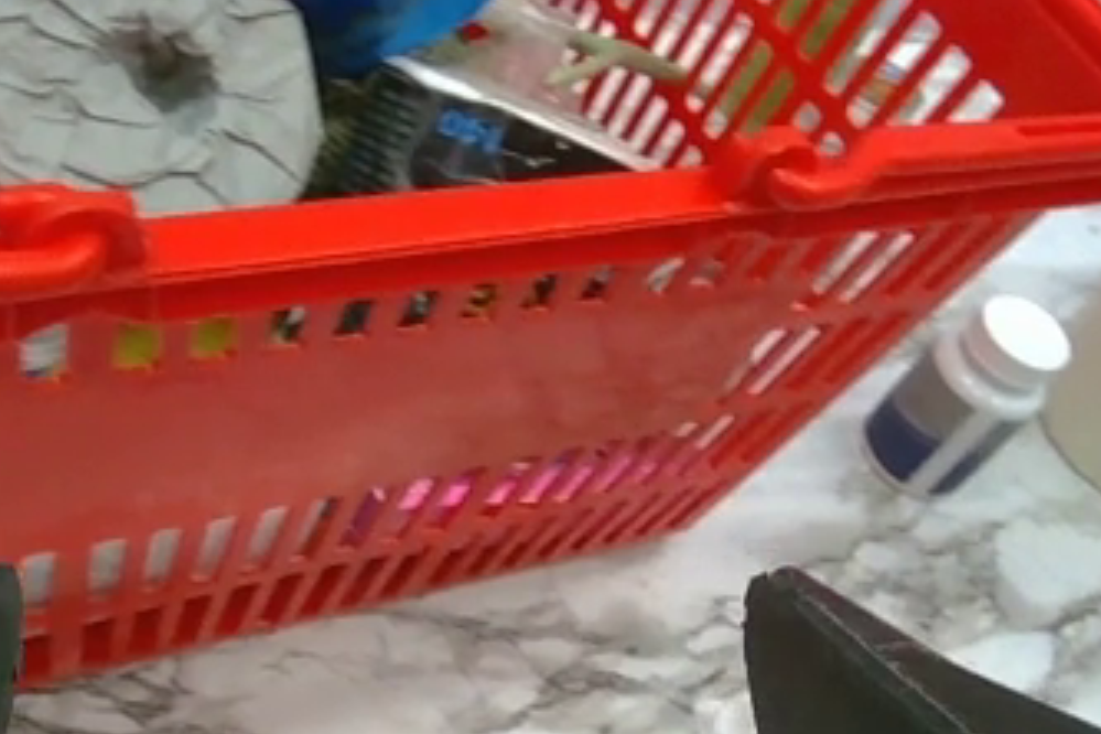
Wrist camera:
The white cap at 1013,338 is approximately 3.8 centimetres in width.
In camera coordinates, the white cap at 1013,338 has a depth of 50.9 centimetres.
